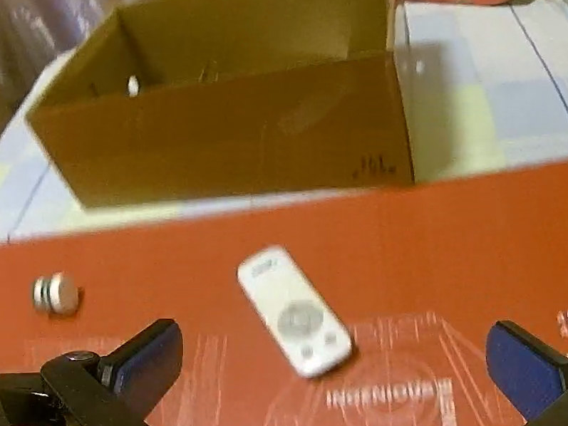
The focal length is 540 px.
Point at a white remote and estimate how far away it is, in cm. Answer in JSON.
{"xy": [314, 341], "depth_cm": 34.2}
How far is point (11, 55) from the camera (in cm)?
168.0
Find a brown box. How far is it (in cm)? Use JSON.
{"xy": [266, 80], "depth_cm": 37.9}
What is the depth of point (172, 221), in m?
0.478
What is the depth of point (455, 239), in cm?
39.7
